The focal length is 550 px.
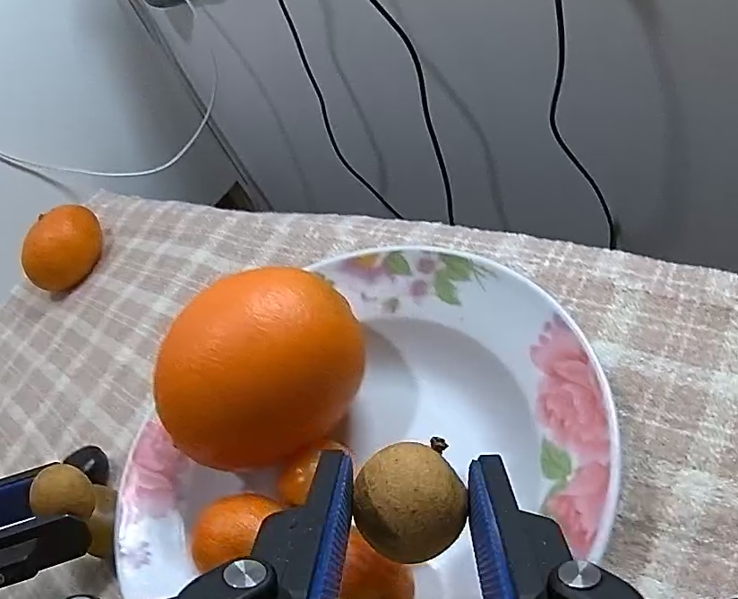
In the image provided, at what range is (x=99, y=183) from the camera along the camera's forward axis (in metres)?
0.526

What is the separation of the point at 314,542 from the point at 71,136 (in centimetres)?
53.9

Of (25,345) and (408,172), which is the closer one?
(25,345)

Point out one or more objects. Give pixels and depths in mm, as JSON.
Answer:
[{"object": "plate", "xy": [492, 338], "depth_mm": 184}]

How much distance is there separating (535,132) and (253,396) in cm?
32.6

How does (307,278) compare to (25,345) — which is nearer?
(307,278)

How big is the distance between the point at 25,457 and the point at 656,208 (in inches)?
18.82

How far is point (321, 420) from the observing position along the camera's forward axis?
173 millimetres

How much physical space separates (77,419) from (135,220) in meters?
0.185

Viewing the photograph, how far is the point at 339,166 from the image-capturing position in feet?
1.844

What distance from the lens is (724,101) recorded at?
28.3cm

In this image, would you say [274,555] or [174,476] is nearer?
[274,555]

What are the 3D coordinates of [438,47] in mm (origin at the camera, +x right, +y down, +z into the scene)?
(50, -191, 383)

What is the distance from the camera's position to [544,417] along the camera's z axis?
0.158 m

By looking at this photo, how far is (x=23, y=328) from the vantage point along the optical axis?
1.297 feet

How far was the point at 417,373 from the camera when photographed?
203 mm

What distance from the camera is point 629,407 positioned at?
0.560 ft

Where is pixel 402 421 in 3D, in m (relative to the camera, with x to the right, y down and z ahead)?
(0.012, 0.044, 0.196)
